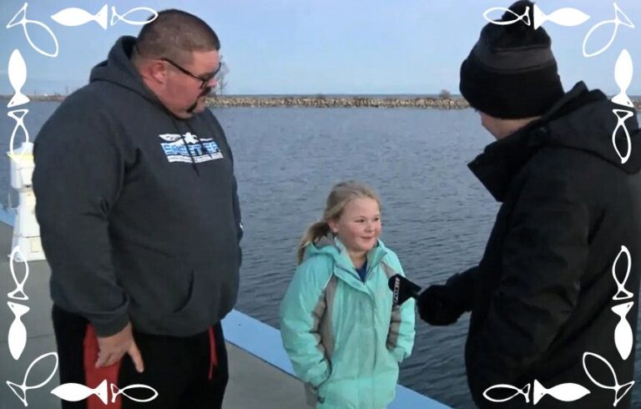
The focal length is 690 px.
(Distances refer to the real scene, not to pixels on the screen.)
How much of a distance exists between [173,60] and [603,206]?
1.21 metres

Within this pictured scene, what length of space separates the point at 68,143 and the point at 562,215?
4.00ft

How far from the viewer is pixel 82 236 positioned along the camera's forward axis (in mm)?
1784

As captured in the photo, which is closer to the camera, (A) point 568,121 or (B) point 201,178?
(A) point 568,121

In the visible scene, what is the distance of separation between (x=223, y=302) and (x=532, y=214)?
1062 mm

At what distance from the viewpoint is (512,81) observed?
1.58 metres

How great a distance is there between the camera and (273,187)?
14.1 metres

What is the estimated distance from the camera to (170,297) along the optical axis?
6.61ft

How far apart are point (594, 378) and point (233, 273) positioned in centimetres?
109

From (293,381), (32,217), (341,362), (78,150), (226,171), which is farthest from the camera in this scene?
(32,217)

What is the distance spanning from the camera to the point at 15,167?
18.6 ft

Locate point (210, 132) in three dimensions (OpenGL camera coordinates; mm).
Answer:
(-355, 234, -2246)

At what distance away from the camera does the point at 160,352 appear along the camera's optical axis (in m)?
2.06

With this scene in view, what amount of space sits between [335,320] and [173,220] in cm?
86

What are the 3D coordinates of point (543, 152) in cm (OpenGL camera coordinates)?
(48, 11, -150)

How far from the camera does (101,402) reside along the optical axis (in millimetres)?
1999

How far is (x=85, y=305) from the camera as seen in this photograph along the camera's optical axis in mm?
1834

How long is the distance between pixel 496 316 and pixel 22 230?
4.86 meters

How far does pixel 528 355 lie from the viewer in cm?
153

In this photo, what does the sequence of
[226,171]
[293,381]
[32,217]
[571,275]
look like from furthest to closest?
[32,217]
[293,381]
[226,171]
[571,275]

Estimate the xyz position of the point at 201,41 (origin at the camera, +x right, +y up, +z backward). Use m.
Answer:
(-0.34, 0.47, -1.99)

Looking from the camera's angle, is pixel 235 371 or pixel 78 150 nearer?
pixel 78 150

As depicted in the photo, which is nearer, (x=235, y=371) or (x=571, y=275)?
(x=571, y=275)
